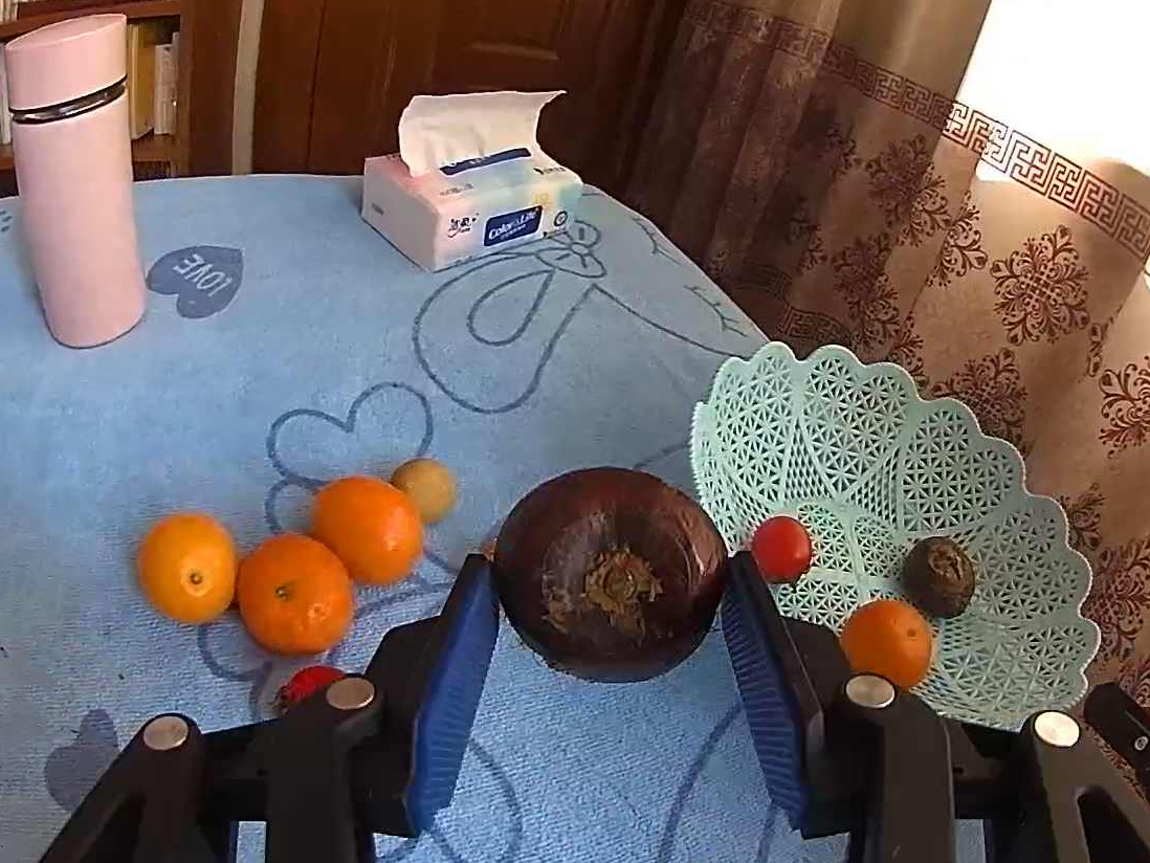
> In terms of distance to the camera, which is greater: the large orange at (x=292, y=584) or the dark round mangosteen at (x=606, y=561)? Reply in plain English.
My answer is the large orange.
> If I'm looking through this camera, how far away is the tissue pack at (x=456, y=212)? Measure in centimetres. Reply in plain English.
Approximately 36.4 centimetres.
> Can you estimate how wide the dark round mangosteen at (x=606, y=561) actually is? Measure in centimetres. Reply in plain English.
About 4.1 centimetres, judging by the image.
